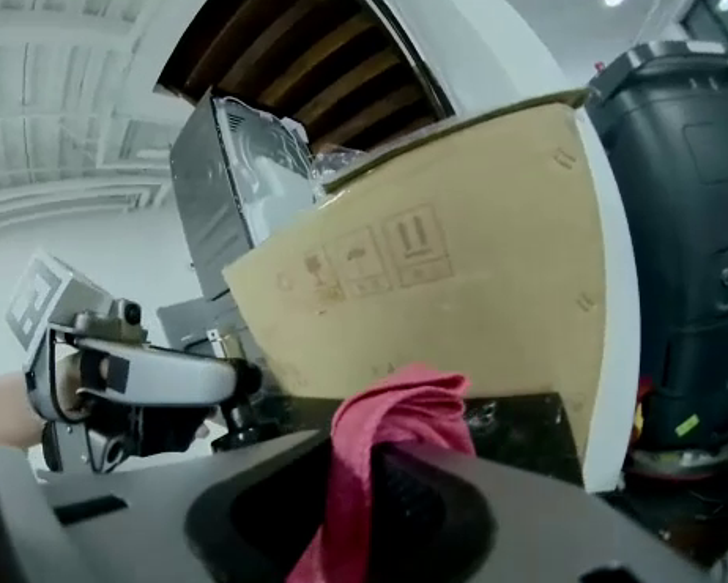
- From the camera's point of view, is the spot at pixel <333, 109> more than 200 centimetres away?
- no
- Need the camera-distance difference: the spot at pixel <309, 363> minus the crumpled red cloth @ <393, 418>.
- 24.8 centimetres.
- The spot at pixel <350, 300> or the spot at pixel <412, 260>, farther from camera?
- It's the spot at pixel <350, 300>.
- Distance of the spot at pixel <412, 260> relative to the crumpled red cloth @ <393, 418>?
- About 15.3 centimetres apart.
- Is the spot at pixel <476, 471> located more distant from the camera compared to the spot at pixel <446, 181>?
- no
